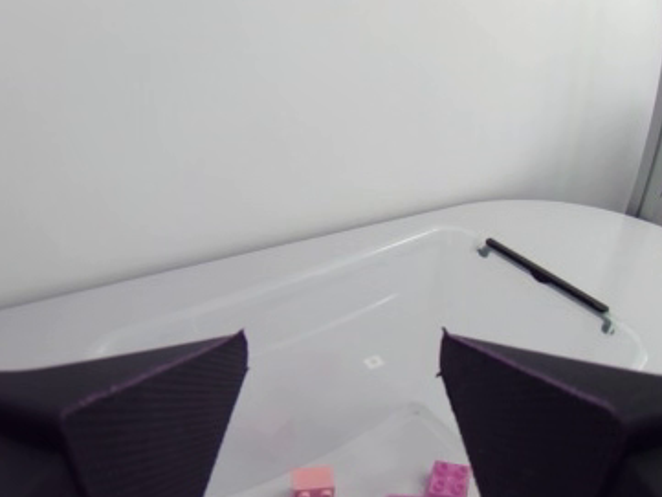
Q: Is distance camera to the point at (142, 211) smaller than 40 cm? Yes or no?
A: No
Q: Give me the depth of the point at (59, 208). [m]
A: Approximately 0.460 m
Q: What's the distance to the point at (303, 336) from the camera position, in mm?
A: Approximately 270 mm
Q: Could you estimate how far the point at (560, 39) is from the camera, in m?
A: Approximately 0.709 m
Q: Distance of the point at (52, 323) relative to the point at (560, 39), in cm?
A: Approximately 104.5 cm
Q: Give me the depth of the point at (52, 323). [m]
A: Approximately 0.450 m
